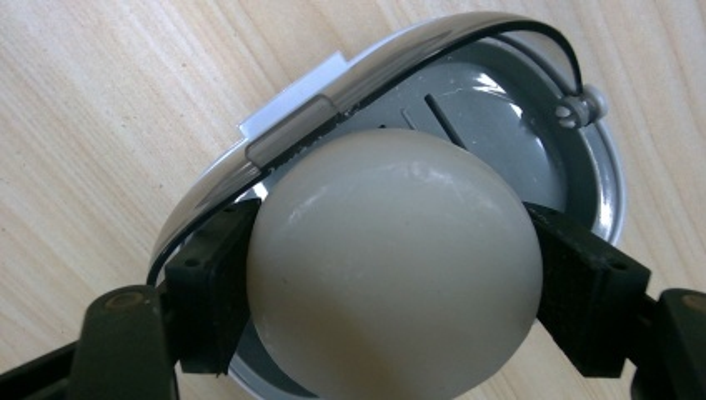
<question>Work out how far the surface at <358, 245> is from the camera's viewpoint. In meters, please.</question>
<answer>about 0.072 m</answer>
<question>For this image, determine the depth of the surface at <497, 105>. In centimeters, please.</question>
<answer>about 13.1 cm</answer>
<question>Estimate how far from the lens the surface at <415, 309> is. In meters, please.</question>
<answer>about 0.075 m</answer>
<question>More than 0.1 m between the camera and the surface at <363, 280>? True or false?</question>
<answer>false</answer>
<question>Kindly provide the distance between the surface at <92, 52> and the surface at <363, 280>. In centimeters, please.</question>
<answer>about 12.9 cm</answer>
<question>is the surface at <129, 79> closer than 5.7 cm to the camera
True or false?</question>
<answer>false</answer>
